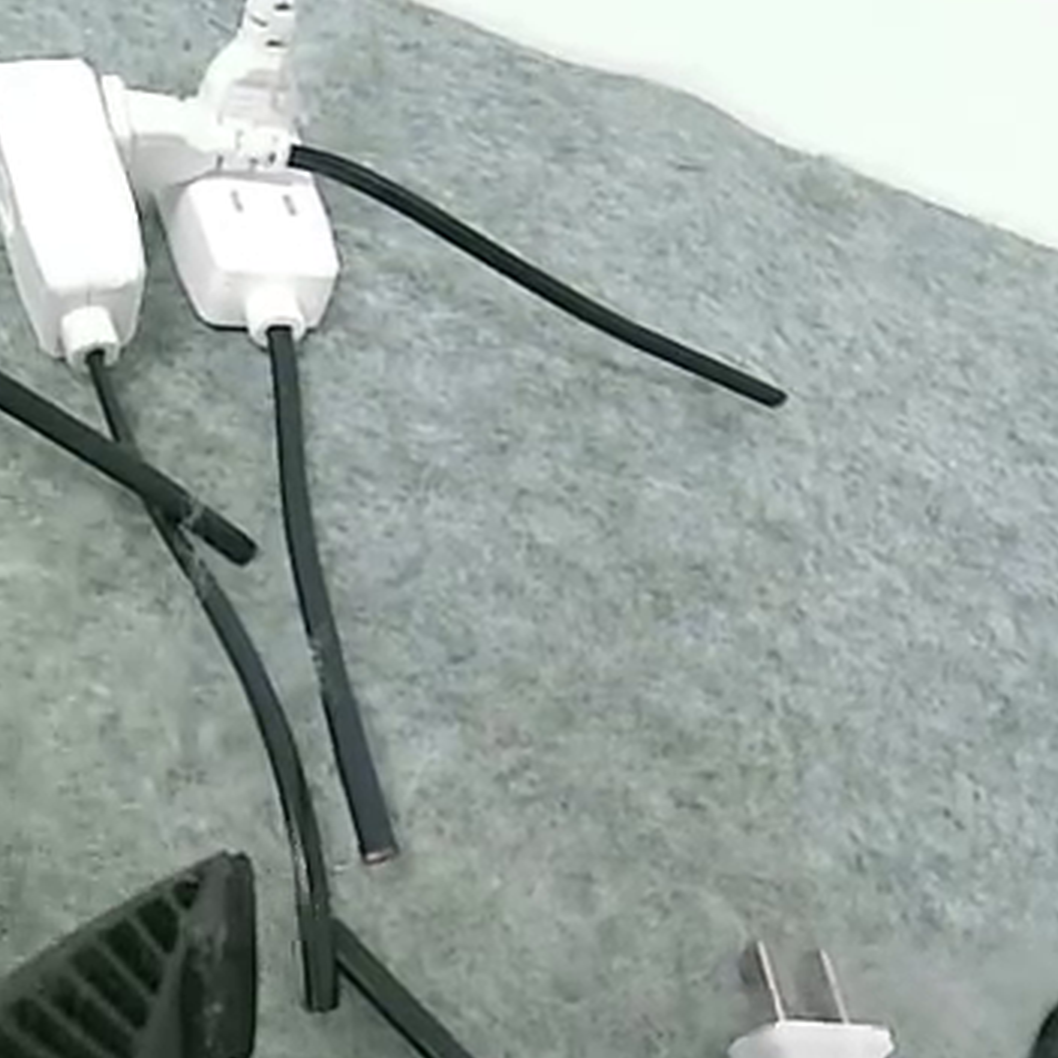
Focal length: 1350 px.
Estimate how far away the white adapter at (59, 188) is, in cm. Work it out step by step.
True size: about 5.5 cm
Opposite edges: (25, 62), (106, 355)
Size in the image = sqrt((106 - 25)^2 + (355 - 62)^2) = 304 px
Depth = focal length * true size / size in the image = 1350 * 5.5 / 304 = 24.4 cm
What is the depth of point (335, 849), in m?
0.207
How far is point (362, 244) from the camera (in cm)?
29.1
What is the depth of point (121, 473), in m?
0.224
